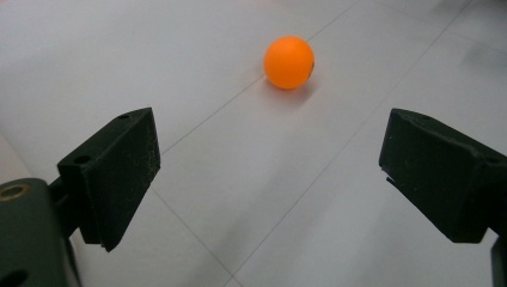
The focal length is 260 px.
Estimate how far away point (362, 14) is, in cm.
27.8
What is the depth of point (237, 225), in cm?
15.9
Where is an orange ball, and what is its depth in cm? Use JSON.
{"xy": [289, 59], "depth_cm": 18.9}
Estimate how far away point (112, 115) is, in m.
0.204
